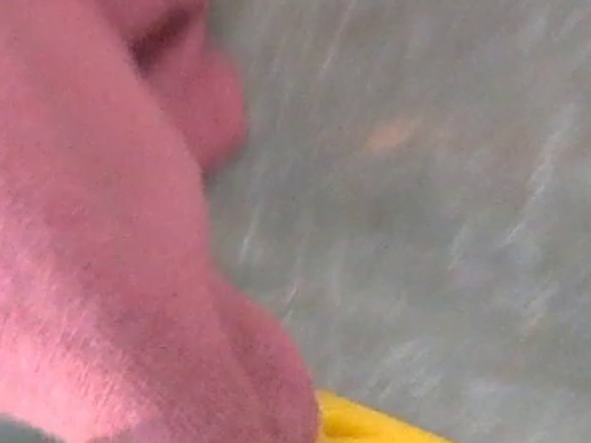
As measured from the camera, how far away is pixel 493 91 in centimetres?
31.8

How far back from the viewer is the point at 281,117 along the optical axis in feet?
1.048

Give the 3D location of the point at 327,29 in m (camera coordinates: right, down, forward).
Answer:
(0.014, -0.084, 0.334)

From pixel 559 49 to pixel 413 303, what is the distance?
127 millimetres

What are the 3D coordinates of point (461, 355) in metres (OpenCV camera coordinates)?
(0.058, 0.046, 0.280)

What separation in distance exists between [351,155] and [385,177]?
1.6 centimetres

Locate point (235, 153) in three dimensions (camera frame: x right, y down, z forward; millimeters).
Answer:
(-24, -28, 314)

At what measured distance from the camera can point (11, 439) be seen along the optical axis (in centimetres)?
28.0

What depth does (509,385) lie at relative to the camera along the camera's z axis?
275 millimetres

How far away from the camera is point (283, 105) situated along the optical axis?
1.054 feet

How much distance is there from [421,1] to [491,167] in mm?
84

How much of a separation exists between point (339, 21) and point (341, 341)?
0.140 m

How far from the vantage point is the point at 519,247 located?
0.293 meters

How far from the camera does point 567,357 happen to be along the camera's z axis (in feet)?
0.909

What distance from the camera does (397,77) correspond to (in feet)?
1.061

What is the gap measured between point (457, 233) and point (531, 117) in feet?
0.195

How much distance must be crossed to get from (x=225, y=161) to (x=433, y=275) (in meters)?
0.092

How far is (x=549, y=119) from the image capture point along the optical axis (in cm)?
31.2
